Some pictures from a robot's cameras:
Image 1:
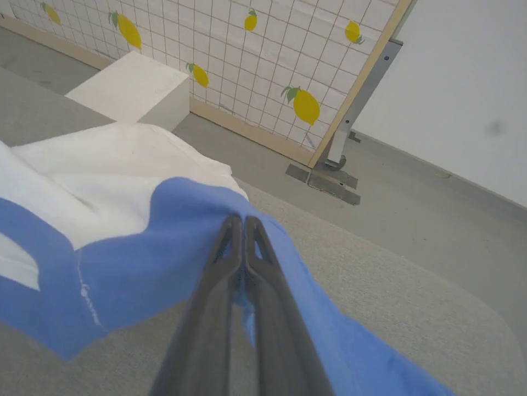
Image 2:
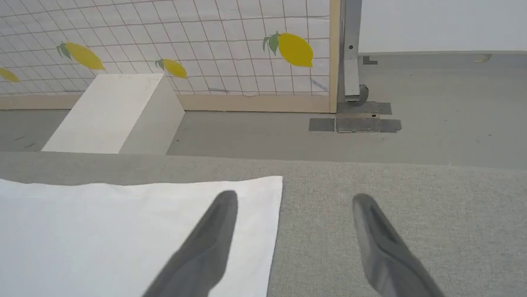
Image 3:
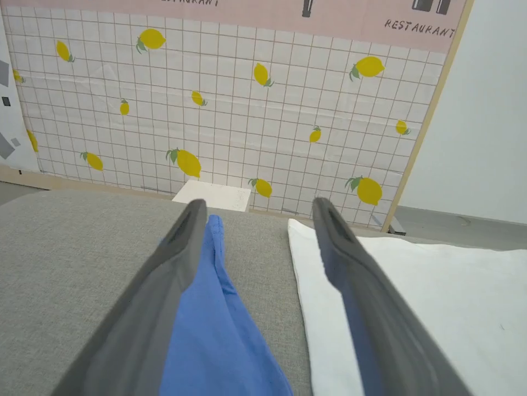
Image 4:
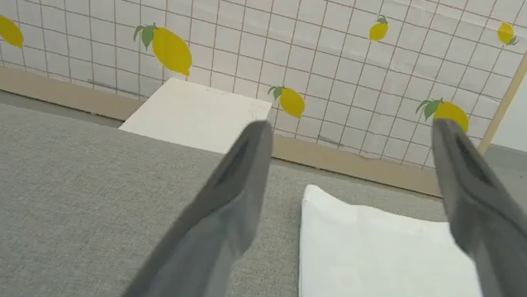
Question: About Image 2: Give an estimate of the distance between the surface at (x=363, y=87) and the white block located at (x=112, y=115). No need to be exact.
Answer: ~26 inches

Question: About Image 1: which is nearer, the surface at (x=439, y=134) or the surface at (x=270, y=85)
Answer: The surface at (x=270, y=85)

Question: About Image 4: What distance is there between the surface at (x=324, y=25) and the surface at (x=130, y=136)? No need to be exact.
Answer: ~20 inches

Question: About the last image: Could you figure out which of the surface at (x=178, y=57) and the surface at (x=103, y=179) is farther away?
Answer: The surface at (x=178, y=57)

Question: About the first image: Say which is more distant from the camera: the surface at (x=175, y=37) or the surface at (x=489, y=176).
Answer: The surface at (x=489, y=176)

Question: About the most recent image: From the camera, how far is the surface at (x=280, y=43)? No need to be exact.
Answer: ~31 inches

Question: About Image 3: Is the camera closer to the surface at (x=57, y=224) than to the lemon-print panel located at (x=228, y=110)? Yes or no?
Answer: Yes

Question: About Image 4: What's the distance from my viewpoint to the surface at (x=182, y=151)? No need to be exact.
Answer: ~14 inches

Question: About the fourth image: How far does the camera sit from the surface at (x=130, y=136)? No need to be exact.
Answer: ~15 inches

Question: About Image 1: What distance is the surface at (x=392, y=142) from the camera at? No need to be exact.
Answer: ~38 inches

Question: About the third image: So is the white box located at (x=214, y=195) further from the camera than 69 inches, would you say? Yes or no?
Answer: No

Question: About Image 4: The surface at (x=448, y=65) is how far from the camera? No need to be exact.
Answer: ~29 inches

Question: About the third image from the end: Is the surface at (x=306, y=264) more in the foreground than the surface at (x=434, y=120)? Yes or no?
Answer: Yes

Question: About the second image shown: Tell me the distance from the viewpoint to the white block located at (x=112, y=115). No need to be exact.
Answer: ~31 inches

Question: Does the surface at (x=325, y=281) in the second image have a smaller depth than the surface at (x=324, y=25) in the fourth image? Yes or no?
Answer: Yes

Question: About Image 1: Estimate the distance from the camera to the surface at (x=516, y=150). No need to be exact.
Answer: ~33 inches

